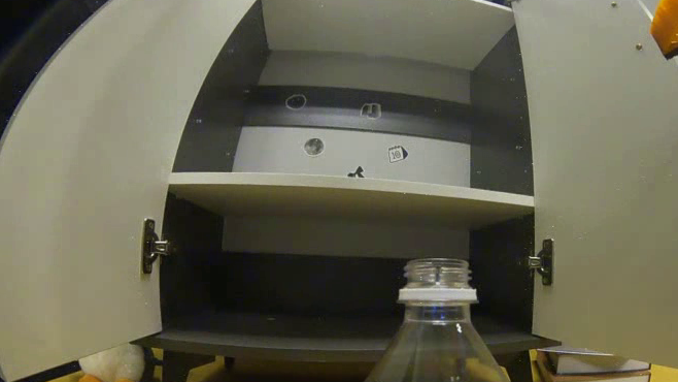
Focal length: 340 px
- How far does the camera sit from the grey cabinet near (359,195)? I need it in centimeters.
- 38.3 cm.
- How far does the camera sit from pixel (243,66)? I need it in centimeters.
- 56.0 cm.
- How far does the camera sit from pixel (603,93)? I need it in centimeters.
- 25.8 cm.
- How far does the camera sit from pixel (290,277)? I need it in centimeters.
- 57.5 cm.
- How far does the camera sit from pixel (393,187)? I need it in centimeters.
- 35.8 cm.
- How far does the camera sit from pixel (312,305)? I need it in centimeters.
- 56.4 cm.
